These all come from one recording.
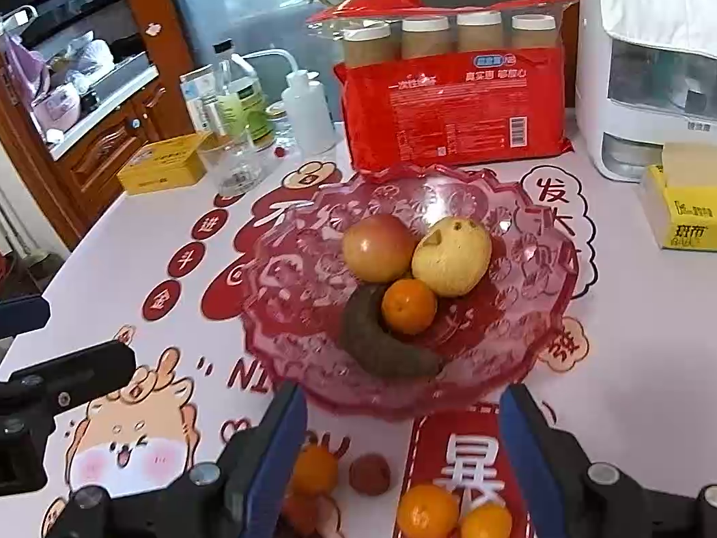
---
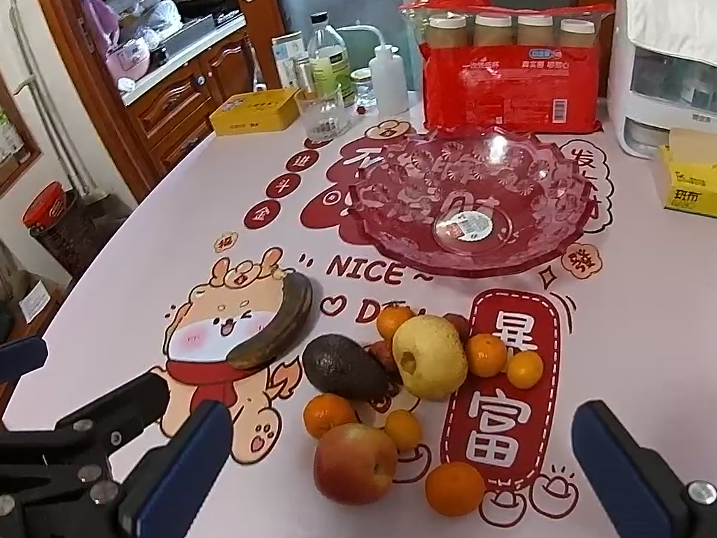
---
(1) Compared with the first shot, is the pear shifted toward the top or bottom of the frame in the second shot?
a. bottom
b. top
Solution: a
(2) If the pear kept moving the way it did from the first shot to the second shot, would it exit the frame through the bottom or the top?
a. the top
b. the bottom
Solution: b
